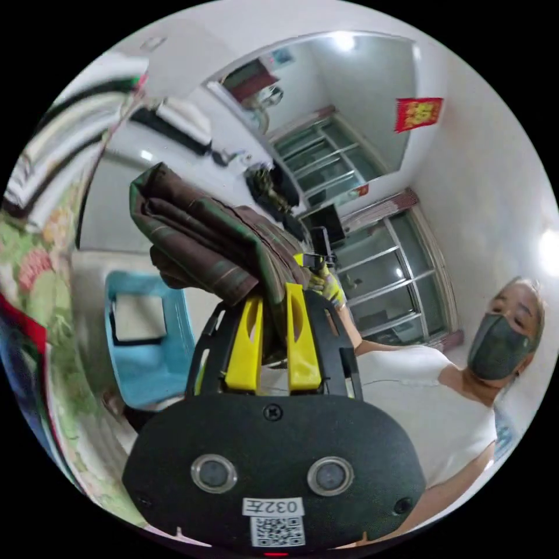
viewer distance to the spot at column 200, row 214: 89 millimeters
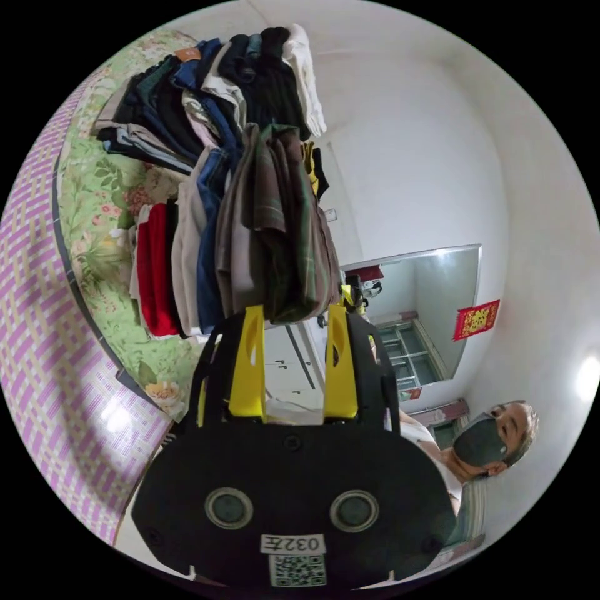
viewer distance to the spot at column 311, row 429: 50 millimeters
